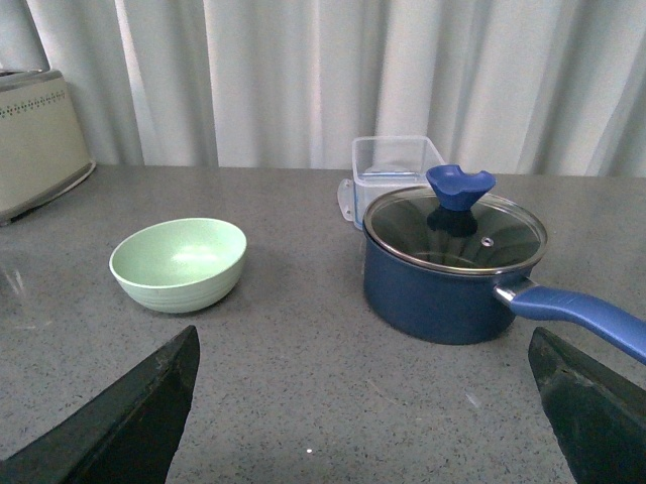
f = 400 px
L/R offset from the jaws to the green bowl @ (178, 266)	Left 176 millimeters.
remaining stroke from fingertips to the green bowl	311 millimeters.
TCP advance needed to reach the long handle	163 millimeters.
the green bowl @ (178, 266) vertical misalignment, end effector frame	Down 181 millimeters.
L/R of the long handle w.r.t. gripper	Right.
